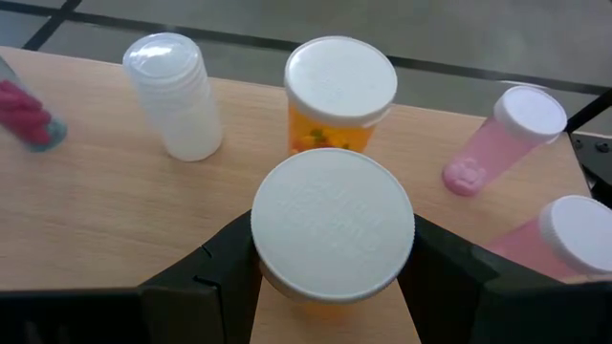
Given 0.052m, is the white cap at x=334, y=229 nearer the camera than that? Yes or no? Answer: no
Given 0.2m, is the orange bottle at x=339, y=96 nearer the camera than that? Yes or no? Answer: yes
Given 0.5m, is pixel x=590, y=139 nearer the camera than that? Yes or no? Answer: yes
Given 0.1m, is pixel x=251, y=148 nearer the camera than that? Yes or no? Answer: no
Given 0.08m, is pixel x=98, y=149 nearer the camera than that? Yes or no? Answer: no
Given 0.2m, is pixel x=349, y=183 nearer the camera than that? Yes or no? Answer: yes
